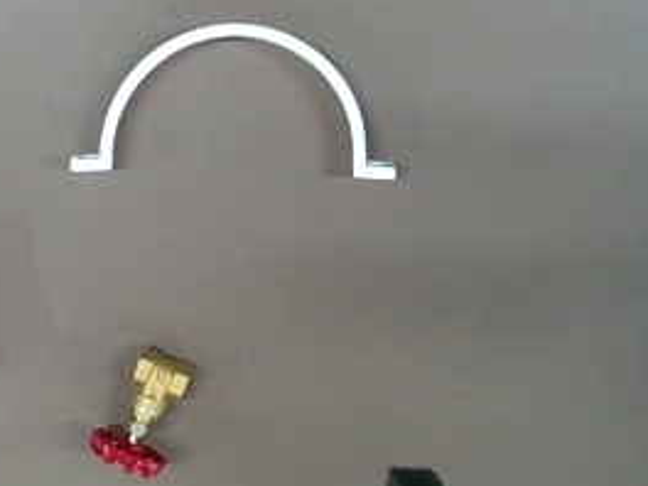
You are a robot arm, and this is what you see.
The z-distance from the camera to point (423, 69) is 60 centimeters.
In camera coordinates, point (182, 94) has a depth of 59 centimeters.
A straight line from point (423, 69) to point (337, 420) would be 23 centimeters long.
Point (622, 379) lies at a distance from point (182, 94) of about 34 centimeters.
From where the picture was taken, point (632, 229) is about 64 centimeters away.
